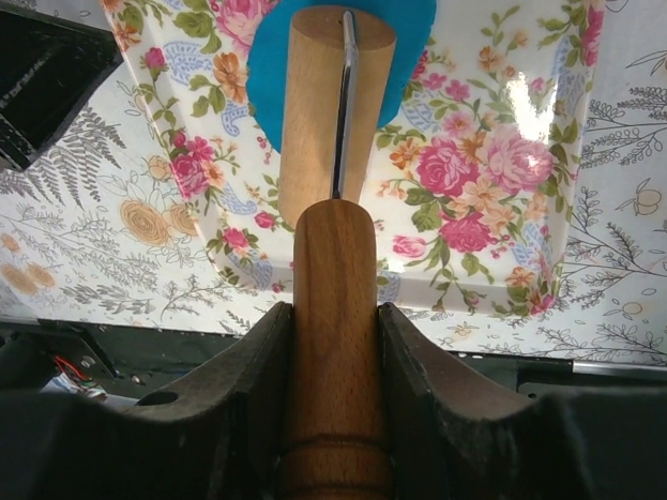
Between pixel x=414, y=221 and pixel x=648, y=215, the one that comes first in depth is pixel x=648, y=215.
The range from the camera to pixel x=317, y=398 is 10.7 cm.
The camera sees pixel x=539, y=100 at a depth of 19.7 cm.
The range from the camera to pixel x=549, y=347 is 28.2 cm.
